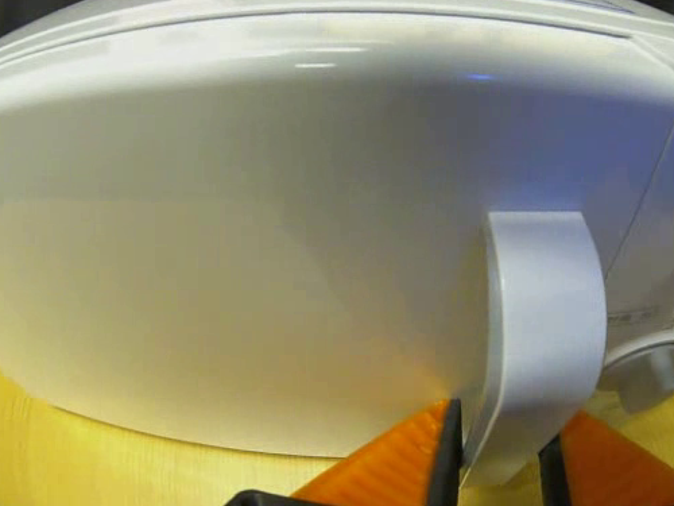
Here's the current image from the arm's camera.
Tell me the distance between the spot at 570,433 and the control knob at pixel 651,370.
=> Around 3.5 cm
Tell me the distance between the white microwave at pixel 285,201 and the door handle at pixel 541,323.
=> Around 5.4 cm
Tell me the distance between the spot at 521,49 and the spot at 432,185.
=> Around 3.2 cm
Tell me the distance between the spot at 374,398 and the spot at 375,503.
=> Around 5.7 cm
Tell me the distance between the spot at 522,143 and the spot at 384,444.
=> Around 10.1 cm
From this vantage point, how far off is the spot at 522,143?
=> Around 6.6 cm
